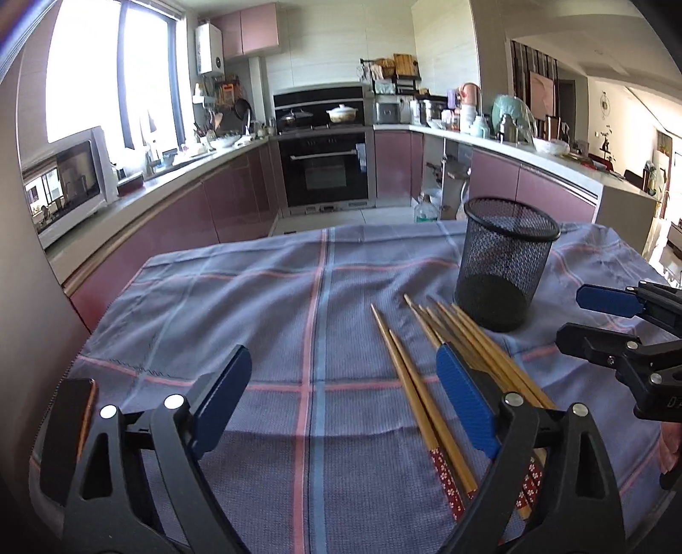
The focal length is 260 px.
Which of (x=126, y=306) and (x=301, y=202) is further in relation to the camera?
(x=301, y=202)

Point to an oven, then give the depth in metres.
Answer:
(325,170), 2.265 metres

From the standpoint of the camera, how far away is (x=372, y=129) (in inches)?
80.61

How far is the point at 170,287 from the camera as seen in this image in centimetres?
29.0

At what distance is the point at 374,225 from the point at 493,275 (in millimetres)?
224

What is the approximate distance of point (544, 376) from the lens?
6.22 inches

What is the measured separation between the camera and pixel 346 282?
28.6cm

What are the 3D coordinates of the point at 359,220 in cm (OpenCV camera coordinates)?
(14.0, -47.9, 226.1)

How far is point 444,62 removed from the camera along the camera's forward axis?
1572 mm

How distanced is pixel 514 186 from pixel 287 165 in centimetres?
191.0

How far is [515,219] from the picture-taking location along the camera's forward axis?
0.719 feet

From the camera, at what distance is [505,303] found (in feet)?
0.667

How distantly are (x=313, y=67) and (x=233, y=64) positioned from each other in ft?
2.873

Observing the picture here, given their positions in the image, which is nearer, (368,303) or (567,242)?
(368,303)

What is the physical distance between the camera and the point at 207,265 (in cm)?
33.0

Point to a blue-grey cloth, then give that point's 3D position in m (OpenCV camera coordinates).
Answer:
(212, 320), at (-0.135, 0.047, 0.245)

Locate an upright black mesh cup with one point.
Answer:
(503, 264)

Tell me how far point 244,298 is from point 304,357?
0.110 meters

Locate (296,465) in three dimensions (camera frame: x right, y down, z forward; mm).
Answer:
(-29, 120, 131)

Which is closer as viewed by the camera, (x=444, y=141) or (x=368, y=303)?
(x=368, y=303)
